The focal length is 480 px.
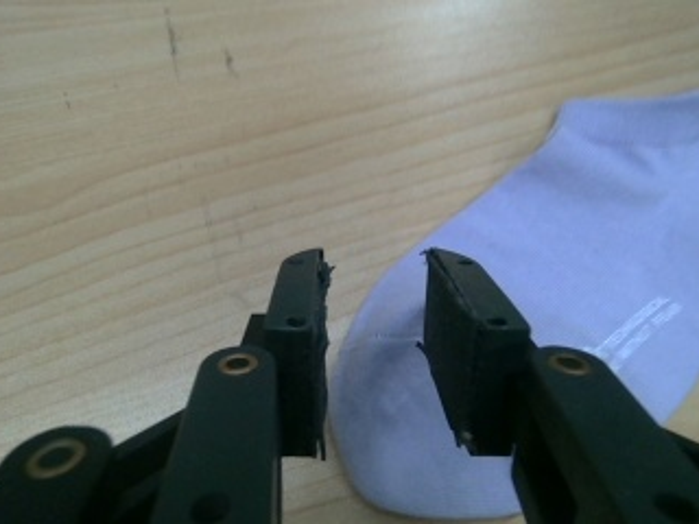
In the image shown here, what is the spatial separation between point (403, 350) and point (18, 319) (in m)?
0.115

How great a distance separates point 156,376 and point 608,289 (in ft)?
0.457

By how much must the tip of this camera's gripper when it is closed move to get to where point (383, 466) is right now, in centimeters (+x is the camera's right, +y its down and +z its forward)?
(0.5, 4.7, 1.3)

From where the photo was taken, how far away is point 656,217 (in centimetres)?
16.1

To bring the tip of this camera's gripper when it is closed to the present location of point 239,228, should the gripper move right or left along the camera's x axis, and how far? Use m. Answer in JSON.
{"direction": "left", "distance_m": 0.041}

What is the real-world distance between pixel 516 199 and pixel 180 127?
0.402ft

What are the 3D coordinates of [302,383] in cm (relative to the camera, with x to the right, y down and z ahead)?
(-0.8, 2.0, 7.7)

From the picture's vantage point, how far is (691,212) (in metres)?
0.162

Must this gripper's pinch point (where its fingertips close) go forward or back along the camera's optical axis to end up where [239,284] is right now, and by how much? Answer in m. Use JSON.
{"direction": "forward", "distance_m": 0.033}

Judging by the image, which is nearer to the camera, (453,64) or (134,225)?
(134,225)

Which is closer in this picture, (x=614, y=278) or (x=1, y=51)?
(x=614, y=278)

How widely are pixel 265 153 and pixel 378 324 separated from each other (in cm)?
7.5

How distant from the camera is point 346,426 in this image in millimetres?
128

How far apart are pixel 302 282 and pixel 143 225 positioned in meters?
0.091

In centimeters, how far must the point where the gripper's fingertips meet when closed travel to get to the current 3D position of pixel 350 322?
3.3

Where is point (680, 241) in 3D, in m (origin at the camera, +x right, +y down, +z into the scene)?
(0.107, -0.007, 0.157)

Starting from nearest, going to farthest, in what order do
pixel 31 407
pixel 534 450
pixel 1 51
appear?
pixel 534 450
pixel 31 407
pixel 1 51

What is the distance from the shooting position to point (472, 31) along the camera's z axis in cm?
20.3

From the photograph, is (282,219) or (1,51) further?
(1,51)

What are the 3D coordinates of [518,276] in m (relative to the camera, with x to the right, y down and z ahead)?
(0.053, 0.004, 0.151)

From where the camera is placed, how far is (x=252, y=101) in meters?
0.180

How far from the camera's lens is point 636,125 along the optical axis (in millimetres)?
171

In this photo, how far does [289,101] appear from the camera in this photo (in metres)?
0.181

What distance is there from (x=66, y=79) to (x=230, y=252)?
0.337 ft

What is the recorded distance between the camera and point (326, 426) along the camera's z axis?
13.1 centimetres

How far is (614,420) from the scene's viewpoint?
0.060m

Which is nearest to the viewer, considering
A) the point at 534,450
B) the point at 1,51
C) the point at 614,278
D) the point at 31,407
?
the point at 534,450
